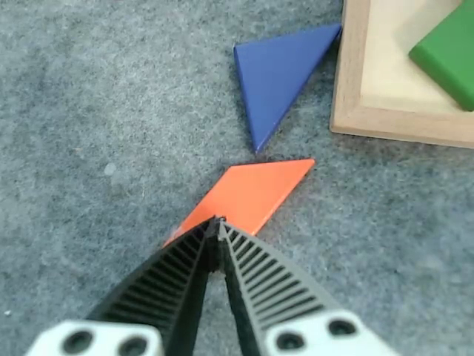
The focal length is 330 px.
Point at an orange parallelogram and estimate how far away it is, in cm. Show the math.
Location: (247, 194)
Opposite edges: (217, 182), (265, 223)
Size in the image = √((265 − 217)² + (223 − 182)²) = 63 px
Actual size ≈ 2.5 cm
Depth = focal length × actual size / size in the image = 330 × 2.5 / 63 = 13.1 cm
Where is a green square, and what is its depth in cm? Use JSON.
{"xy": [443, 53], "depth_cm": 13.1}
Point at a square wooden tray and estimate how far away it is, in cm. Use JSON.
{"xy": [386, 98], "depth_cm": 13.9}
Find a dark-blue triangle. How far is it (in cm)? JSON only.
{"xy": [275, 67], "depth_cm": 14.0}
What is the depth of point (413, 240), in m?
0.131
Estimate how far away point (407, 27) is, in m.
0.143
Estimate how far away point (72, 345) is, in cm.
7.0
